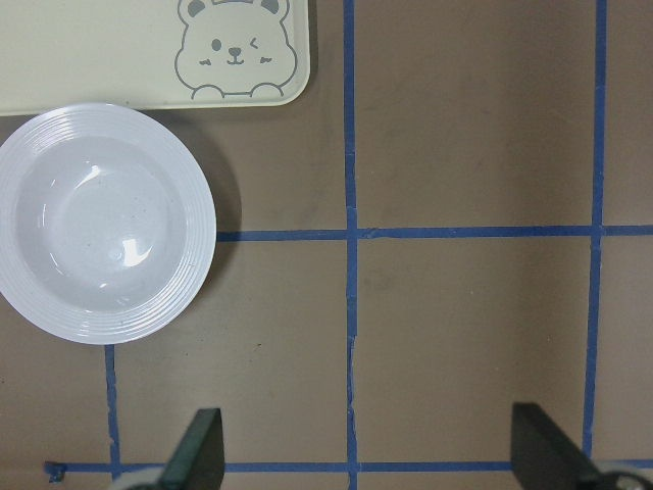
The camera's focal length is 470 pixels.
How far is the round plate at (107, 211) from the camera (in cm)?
43.5
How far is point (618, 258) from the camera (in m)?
0.464
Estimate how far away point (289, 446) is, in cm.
48.8
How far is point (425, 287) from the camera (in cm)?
47.0
